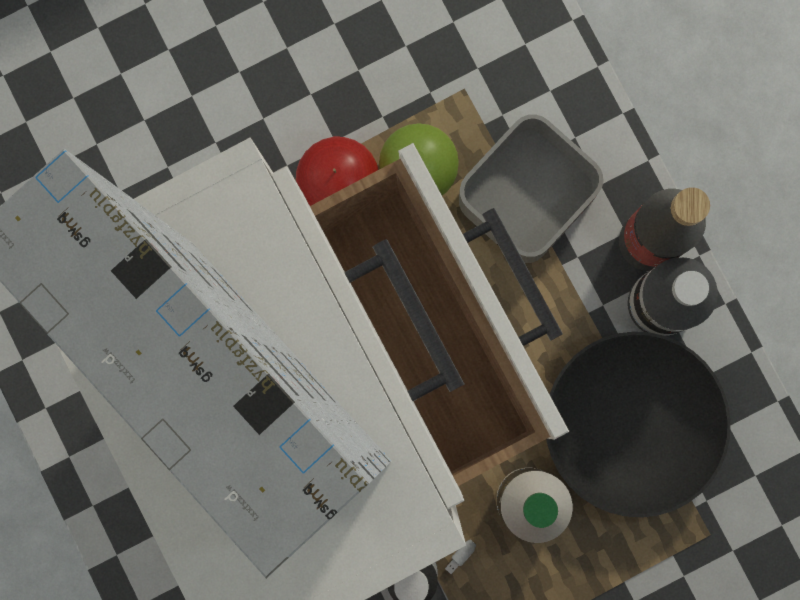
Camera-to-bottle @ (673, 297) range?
Roughly 1.22 meters.

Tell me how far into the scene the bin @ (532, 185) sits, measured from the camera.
1.37 meters, roughly.

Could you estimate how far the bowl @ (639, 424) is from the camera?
Around 1.35 meters.

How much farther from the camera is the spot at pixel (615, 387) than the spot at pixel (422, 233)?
My estimate is 0.28 meters.

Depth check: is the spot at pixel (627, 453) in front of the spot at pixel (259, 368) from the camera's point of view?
No

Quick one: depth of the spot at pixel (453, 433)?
About 1.08 meters from the camera.

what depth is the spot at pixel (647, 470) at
That's 1.34 meters.

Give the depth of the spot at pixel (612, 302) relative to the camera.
The camera is 1.36 meters from the spot at pixel (612, 302).

